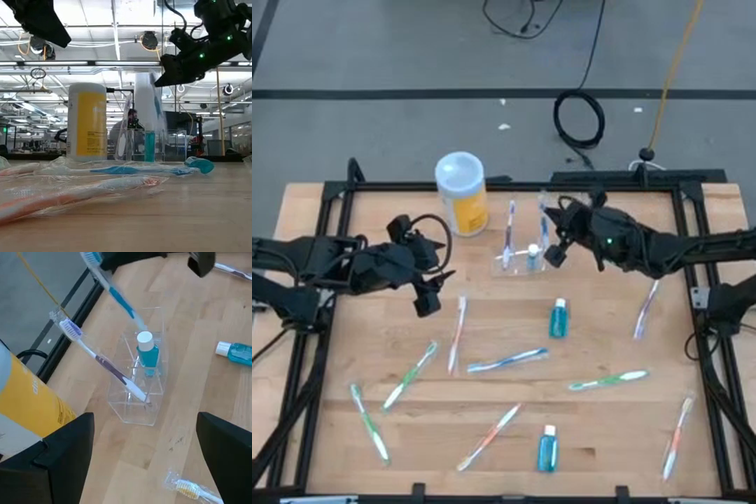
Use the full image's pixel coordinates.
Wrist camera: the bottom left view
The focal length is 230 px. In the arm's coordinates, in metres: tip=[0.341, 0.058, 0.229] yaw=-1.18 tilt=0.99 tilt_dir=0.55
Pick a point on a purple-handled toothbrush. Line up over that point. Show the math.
Purple-handled toothbrush: at (101, 360)
Going straight down, the gripper lands at: (174, 497)
Error right in the image ≈ -0.074 m
Error up in the image ≈ 0.161 m
Image right, in the arm's axes = (cos(yaw), sin(yaw)) = (cos(-1.18), sin(-1.18)) = (0.381, -0.925)
Image up, in the arm's axes = (-sin(yaw), cos(yaw)) = (0.925, 0.381)
Move = error right × image right + error up × image up = -0.074 × (0.381, -0.925) + 0.161 × (0.925, 0.381) = (0.121, 0.130) m
New position = tip + move = (0.341, 0.058) + (0.121, 0.130) = (0.462, 0.188) m
Length of the move = √(0.121² + 0.130²) = 0.178 m
Lined up before the move (within 0.02 m)? 0.178 ≥ 0.02, so no
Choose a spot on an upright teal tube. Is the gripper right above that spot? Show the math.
Upright teal tube: at (147, 357)
Going straight down, the gripper lands at: (174, 497)
Error right in the image ≈ -0.014 m
Error up in the image ≈ 0.187 m
Image right, in the arm's axes = (cos(yaw), sin(yaw)) = (cos(-1.18), sin(-1.18)) = (0.381, -0.925)
Image up, in the arm's axes = (-sin(yaw), cos(yaw)) = (0.925, 0.381)
Move = error right × image right + error up × image up = -0.014 × (0.381, -0.925) + 0.187 × (0.925, 0.381) = (0.168, 0.084) m
New position = tip + move = (0.341, 0.058) + (0.168, 0.084) = (0.509, 0.142) m
Length of the move = √(0.168² + 0.084²) = 0.188 m
Lined up (within 0.02 m)? 0.188 ≥ 0.02, so no
